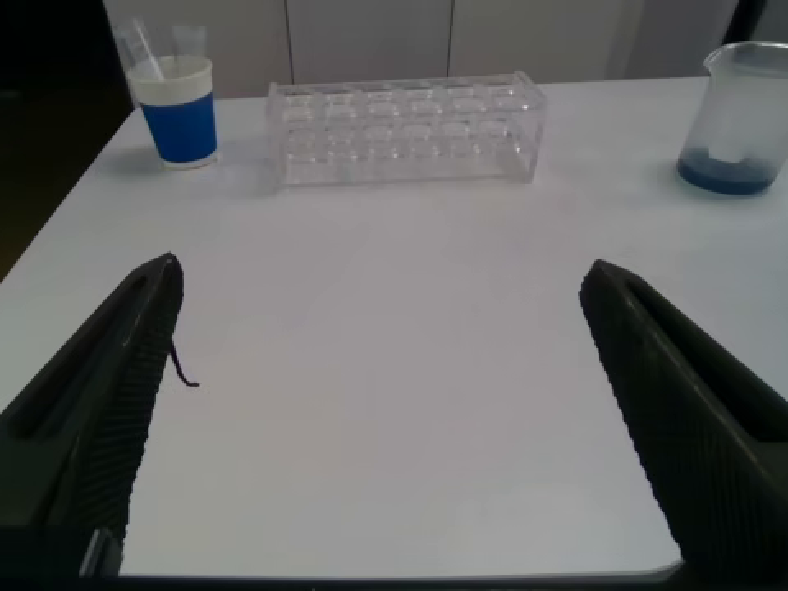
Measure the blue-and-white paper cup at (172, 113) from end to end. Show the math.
Physical size ≈ 10.4 cm
Opposite edges: (169, 58), (176, 168)
Apparent size = √((176 − 169)² + (168 − 58)²) = 110 px
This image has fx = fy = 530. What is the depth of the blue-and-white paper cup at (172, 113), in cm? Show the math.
Distance from the camera = focal length × physical size ÷ apparent size = 530 × 10.4 ÷ 110 = 50.1 cm
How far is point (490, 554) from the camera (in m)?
0.240
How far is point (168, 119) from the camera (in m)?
0.496
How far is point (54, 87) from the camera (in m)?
3.065
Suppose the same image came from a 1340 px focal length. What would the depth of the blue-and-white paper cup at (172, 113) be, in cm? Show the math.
Distance from the camera = focal length × physical size ÷ apparent size = 1340 × 10.4 ÷ 110 = 126.7 cm
